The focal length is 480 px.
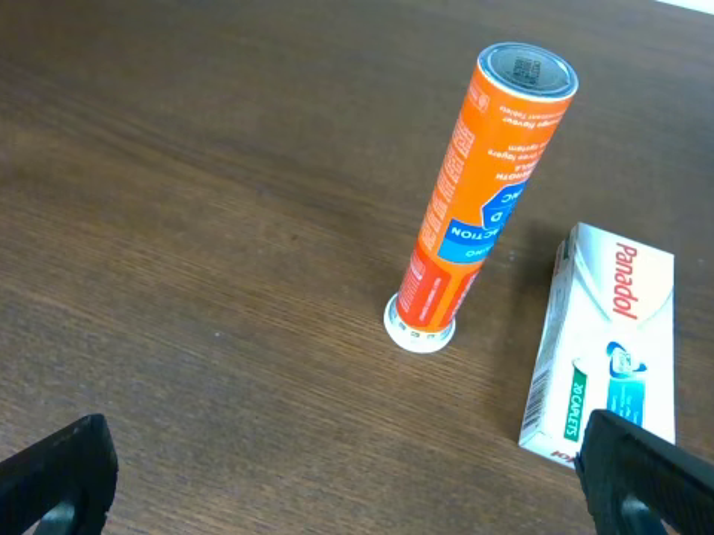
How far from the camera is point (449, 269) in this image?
7.25 inches

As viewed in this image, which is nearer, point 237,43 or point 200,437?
point 200,437

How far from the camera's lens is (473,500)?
7.65 inches

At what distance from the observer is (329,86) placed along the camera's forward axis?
0.349m

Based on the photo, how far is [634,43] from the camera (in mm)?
441

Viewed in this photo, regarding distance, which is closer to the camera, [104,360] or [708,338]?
[104,360]

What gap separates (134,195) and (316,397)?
15.6cm

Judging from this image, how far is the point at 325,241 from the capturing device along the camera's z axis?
26.5cm

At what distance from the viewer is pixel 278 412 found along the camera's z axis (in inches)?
8.14

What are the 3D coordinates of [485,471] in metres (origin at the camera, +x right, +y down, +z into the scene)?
(0.054, 0.086, 0.202)

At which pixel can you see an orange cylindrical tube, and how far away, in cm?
(478, 185), 15.0 cm

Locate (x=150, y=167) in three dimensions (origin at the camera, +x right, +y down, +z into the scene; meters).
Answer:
(-0.122, -0.059, 0.284)

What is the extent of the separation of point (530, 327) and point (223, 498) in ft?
0.536

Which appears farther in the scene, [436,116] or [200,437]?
[436,116]

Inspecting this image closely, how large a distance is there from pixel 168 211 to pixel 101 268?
4.7cm

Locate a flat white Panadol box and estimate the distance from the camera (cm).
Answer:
(604, 357), 20.8 cm

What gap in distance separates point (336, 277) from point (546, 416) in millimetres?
118

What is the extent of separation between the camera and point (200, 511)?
181 millimetres

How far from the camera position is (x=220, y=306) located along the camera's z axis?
9.20 inches
